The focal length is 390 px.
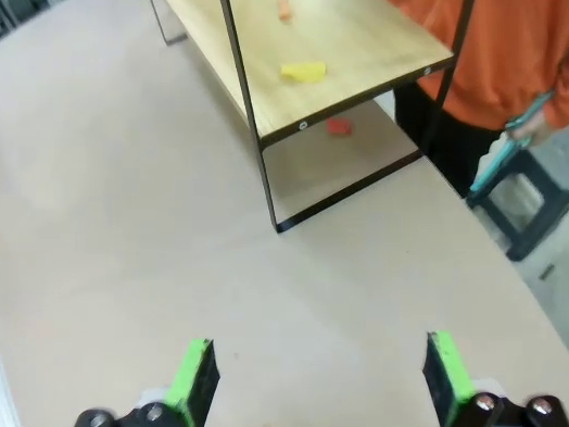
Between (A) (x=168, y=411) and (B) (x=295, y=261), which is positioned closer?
(A) (x=168, y=411)

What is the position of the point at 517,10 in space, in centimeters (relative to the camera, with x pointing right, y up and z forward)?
(31.6, 28.2, 41.7)

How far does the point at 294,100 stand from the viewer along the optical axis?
301mm

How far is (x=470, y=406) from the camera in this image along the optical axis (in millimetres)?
85

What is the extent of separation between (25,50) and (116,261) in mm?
604

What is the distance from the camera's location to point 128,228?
1.466 feet

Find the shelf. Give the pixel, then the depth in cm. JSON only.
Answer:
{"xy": [351, 44], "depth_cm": 33.0}

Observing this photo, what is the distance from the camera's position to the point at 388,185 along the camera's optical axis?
17.47 inches

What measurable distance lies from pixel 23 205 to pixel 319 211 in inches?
16.57

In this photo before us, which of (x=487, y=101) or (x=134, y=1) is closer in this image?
(x=487, y=101)

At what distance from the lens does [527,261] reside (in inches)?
50.14

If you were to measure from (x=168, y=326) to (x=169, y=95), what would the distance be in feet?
1.094

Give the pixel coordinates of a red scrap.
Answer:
(339, 125)

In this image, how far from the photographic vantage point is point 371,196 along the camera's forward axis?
0.439 m

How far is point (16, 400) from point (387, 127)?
0.580 metres

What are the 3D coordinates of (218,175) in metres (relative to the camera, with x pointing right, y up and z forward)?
(-0.080, 0.046, 0.469)

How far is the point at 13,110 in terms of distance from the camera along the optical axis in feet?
1.905

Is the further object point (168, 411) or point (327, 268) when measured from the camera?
point (327, 268)

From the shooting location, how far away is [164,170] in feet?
1.577

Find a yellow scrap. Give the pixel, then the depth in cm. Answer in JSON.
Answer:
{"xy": [304, 70], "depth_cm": 31.6}
